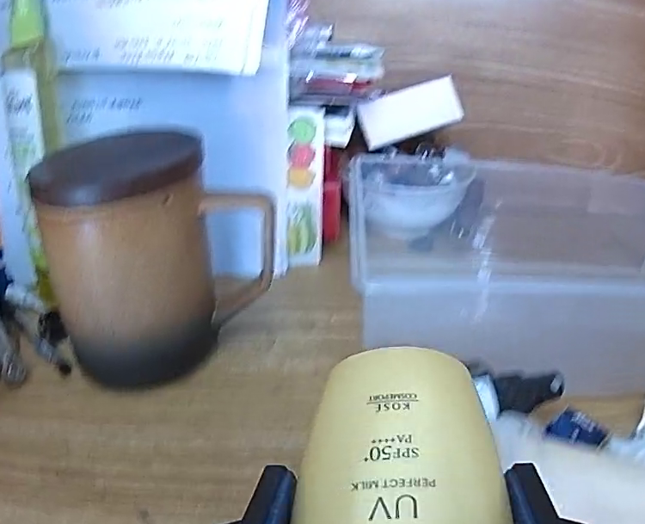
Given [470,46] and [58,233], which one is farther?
[470,46]

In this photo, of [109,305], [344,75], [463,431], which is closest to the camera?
[463,431]

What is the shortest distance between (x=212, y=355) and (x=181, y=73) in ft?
0.570

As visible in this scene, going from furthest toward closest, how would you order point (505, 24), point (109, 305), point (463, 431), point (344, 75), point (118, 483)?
point (505, 24), point (344, 75), point (109, 305), point (118, 483), point (463, 431)

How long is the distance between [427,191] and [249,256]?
132mm

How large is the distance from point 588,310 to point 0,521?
0.296 m

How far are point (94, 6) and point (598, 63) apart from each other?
0.402 meters

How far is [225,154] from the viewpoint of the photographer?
1.109 ft

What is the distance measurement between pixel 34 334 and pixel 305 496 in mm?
276

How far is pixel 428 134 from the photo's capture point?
40.8 centimetres

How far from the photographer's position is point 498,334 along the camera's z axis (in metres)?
0.232

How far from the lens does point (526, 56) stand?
41.1 centimetres

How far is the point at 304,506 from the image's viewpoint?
0.100 m

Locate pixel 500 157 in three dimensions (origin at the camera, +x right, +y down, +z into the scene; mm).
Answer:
(158, -99, 458)

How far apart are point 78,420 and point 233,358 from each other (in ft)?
0.312

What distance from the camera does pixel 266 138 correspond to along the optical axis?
33.2 centimetres

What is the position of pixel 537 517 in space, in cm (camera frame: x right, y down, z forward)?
(4.0, 4.7, 8.4)

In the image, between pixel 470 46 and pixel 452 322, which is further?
pixel 470 46

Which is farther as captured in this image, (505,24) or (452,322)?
(505,24)

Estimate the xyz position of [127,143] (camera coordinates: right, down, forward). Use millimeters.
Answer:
(-106, -66, 268)

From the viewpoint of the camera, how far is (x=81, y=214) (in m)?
0.218

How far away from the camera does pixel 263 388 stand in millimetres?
272

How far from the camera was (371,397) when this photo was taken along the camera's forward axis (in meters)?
0.111
